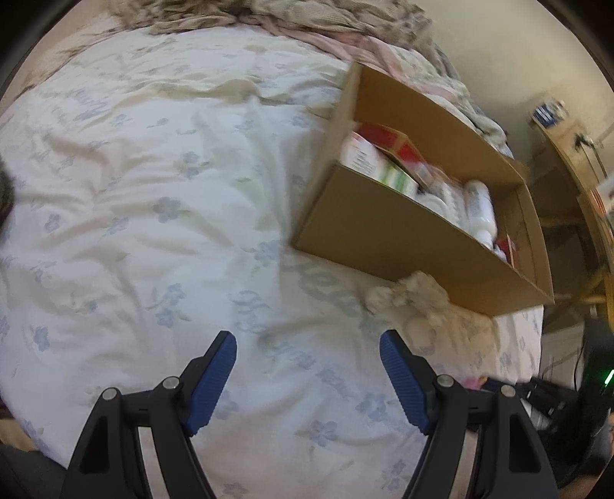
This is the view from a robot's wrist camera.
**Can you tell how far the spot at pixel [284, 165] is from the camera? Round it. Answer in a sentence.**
The scene depth at the spot at pixel [284, 165] is 20 centimetres.

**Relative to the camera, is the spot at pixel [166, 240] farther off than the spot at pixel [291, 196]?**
no

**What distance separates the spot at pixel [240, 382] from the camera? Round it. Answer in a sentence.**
The estimated depth of the spot at pixel [240, 382] from the camera is 13 centimetres.

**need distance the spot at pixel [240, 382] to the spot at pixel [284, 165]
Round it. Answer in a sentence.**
The distance from the spot at pixel [240, 382] to the spot at pixel [284, 165] is 18 centimetres.

